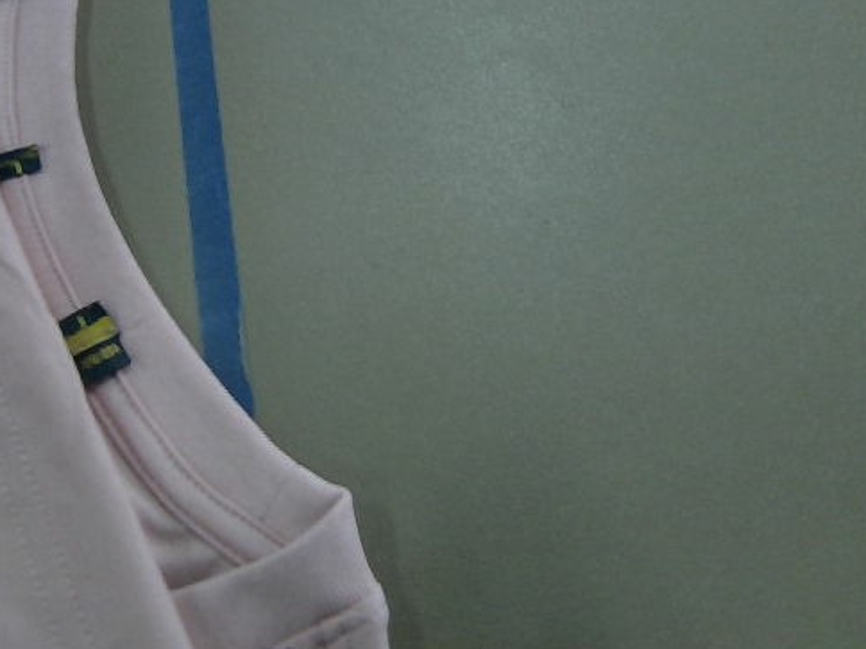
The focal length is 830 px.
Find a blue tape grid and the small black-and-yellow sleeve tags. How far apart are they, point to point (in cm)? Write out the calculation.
Blue tape grid: at (194, 131), depth ≈ 20.5 cm
Small black-and-yellow sleeve tags: at (95, 344), depth ≈ 18.7 cm
Difference in the image plane ≈ 5.4 cm
Depth difference = 20.5 − 18.7 = 1.8 cm
Distance = √(difference in the image plane² + depth difference²) = √(5.4² + 1.8²) = 5.7 cm
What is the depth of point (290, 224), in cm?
19.7
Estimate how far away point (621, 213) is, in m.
0.197
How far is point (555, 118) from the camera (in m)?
0.206
